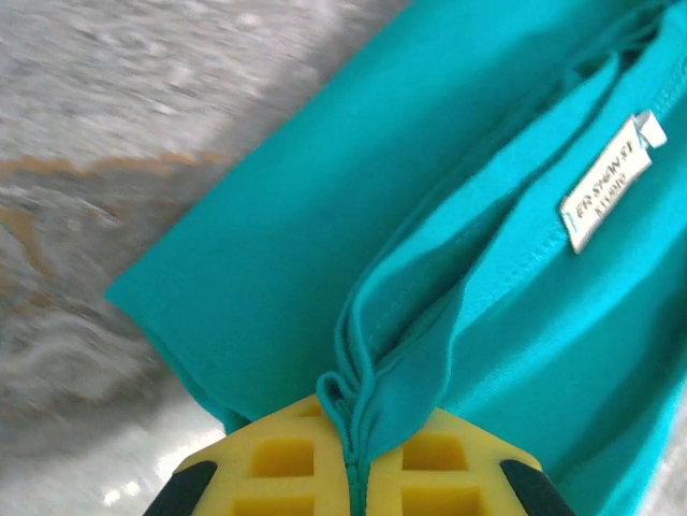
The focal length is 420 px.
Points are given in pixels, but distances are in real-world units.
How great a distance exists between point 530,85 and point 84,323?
0.432ft

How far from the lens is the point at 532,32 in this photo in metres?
0.122

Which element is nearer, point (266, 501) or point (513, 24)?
point (266, 501)

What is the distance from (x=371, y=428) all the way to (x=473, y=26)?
109mm

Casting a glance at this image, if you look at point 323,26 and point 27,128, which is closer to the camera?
point 27,128

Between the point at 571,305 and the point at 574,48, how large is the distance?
7.8 cm

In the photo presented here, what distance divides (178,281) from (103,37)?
0.056 meters

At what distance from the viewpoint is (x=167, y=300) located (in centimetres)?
9.4

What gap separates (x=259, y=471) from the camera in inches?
2.61

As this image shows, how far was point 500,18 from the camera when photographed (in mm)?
120

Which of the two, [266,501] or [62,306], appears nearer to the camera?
[266,501]

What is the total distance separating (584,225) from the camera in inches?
4.24

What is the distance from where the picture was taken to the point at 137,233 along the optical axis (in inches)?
3.87

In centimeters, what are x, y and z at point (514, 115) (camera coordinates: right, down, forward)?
(4.5, -3.8, 11.3)

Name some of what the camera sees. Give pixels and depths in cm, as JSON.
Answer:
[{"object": "tag", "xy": [607, 185], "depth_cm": 11.0}]

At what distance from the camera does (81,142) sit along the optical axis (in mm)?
91

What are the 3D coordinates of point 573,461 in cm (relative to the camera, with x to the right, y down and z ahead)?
(6.0, 5.4, 11.0)

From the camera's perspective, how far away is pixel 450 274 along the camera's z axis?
0.093m
